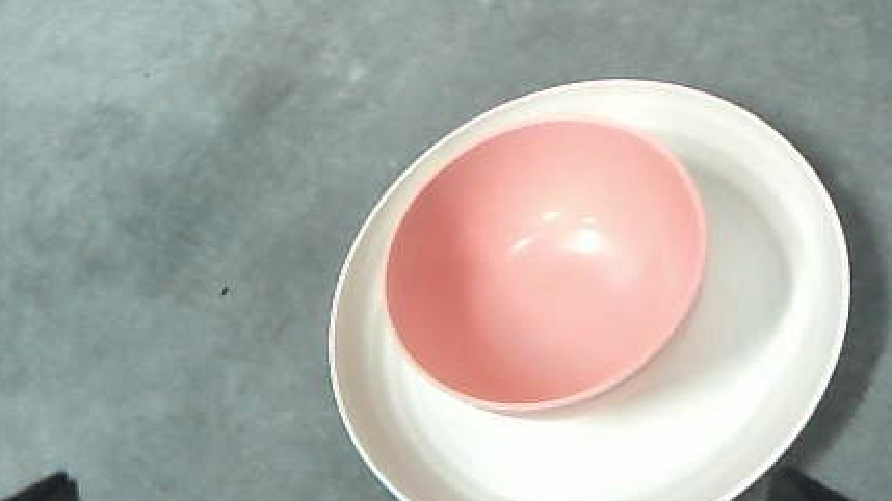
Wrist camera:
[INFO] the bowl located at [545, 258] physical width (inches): 5
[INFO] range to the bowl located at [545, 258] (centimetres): 40
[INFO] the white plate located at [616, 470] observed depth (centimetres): 34
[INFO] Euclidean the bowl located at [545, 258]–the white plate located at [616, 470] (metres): 0.10
